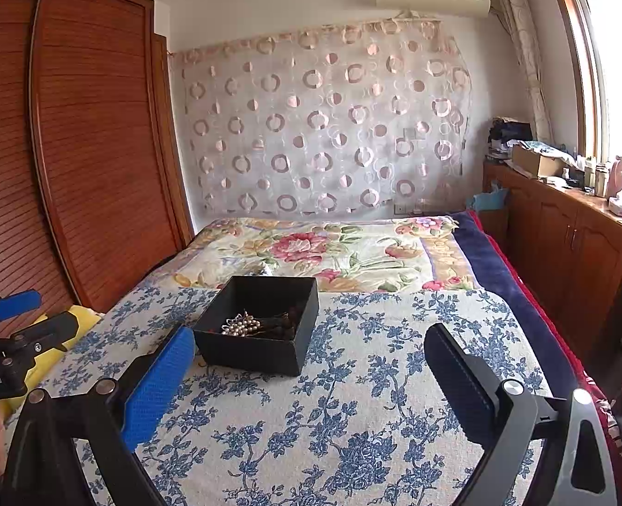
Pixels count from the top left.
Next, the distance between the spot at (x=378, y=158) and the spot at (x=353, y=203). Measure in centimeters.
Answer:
40.0 centimetres
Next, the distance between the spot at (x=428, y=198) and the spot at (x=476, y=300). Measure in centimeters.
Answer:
186.2 centimetres
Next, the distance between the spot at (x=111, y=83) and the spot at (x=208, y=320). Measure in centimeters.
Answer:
118.2 centimetres
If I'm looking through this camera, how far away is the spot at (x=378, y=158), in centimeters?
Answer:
200.8 centimetres
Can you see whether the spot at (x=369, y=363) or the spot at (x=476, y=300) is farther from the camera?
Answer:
the spot at (x=476, y=300)
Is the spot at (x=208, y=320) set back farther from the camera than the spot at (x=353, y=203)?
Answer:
no
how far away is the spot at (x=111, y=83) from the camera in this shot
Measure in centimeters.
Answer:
82.6 centimetres
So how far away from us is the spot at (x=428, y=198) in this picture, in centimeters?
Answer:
204.1 centimetres
